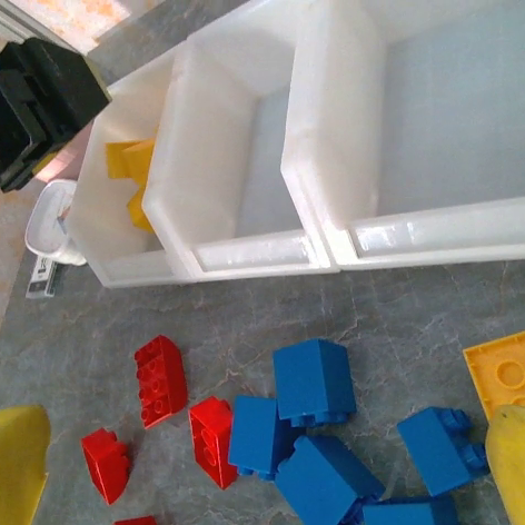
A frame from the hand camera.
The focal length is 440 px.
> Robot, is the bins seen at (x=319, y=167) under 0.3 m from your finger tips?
yes
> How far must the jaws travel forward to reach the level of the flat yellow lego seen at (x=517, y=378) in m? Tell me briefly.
It's 0.082 m.
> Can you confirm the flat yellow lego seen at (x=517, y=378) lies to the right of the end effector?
yes
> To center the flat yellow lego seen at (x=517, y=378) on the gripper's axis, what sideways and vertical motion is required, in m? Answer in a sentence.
The gripper should go 0.111 m to the right and 0.058 m down.
